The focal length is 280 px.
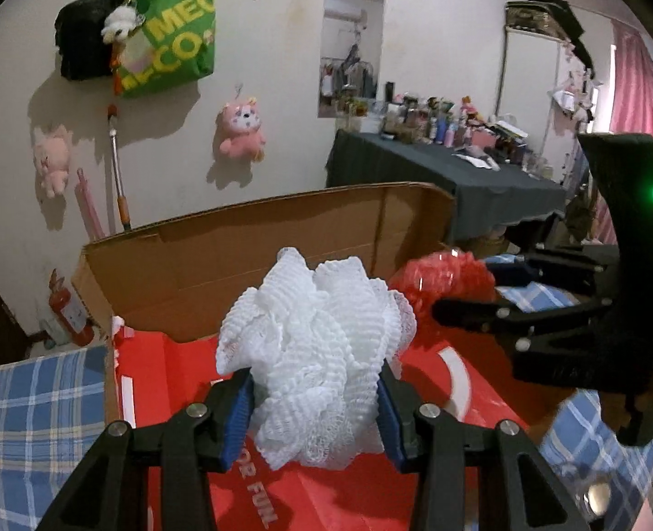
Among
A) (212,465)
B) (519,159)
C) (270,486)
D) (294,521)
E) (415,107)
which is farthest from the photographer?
(519,159)

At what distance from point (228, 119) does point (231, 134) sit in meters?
0.058

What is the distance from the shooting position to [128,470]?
0.042m

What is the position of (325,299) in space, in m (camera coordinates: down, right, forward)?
(0.013, 0.000, 0.106)

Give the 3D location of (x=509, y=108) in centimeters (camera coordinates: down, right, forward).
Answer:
(-106.5, 122.4, 135.5)

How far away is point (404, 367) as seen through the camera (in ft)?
0.861

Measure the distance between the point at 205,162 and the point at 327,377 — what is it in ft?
3.630

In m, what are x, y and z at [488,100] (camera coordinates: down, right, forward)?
(-1.110, 1.079, 1.386)

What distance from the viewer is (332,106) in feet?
3.532

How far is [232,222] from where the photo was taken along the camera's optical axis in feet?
0.715

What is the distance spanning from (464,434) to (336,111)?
4.144 ft

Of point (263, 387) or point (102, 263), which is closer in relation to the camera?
point (263, 387)

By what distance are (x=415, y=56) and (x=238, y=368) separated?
153.4cm

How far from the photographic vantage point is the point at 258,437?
3.33 inches

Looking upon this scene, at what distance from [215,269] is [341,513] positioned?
0.227m

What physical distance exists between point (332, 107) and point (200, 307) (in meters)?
1.115

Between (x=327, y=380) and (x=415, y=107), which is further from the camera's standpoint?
(x=415, y=107)

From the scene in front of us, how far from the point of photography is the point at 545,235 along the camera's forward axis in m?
1.325

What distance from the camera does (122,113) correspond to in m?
0.695

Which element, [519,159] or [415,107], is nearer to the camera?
[415,107]

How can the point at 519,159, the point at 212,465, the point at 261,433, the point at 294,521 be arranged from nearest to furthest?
1. the point at 212,465
2. the point at 261,433
3. the point at 294,521
4. the point at 519,159

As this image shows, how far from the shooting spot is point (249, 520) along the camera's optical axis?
133 millimetres

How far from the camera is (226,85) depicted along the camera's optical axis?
839 millimetres
